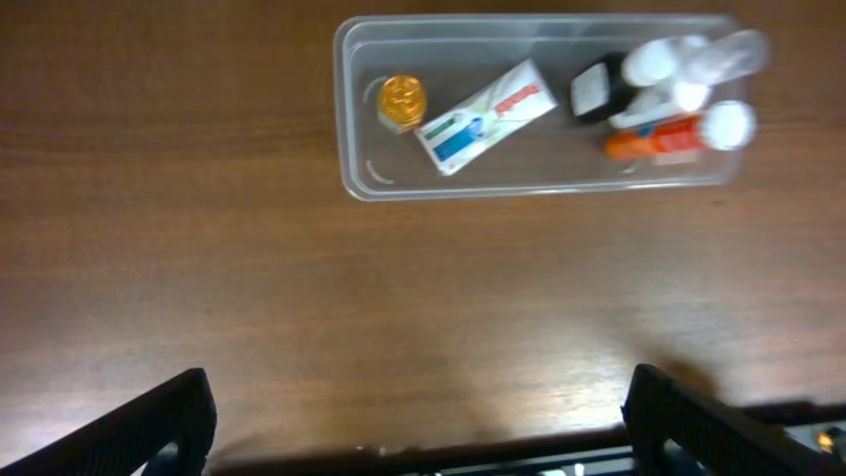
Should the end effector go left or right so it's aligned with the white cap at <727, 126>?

right

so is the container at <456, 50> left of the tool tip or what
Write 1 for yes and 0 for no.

0

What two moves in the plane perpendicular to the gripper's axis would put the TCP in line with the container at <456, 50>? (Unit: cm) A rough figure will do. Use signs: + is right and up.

[3, 6]

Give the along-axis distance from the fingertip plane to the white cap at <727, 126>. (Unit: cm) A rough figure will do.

23

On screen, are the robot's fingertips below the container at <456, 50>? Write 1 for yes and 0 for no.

1

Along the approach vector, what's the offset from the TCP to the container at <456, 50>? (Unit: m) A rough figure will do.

0.30

